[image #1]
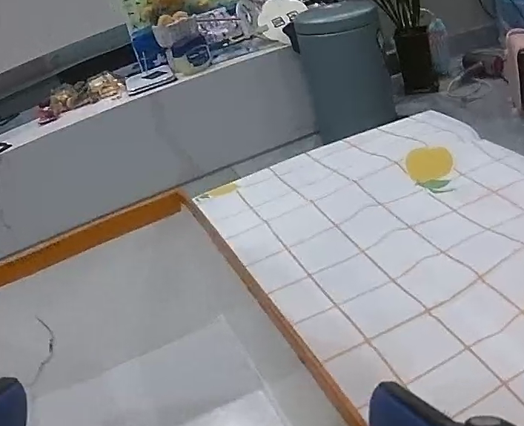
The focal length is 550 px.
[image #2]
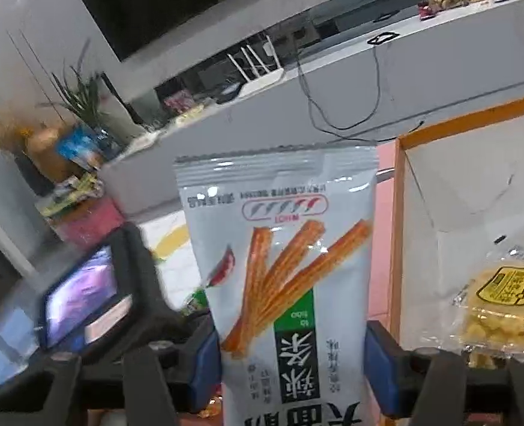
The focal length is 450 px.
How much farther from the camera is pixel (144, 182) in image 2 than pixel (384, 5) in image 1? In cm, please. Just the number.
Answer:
31.6
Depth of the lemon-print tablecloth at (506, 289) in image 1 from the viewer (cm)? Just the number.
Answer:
36.3
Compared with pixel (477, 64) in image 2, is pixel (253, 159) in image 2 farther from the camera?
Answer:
No
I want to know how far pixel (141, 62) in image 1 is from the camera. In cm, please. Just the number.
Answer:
169.5
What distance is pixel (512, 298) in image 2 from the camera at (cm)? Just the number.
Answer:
24.2
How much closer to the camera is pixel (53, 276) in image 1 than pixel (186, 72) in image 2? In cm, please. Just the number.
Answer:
165.6
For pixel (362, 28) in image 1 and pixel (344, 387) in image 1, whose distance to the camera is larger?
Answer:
pixel (362, 28) in image 1
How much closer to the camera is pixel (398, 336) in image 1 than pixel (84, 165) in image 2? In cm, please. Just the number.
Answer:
182.2
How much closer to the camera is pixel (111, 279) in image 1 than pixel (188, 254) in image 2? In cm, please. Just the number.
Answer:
29.2
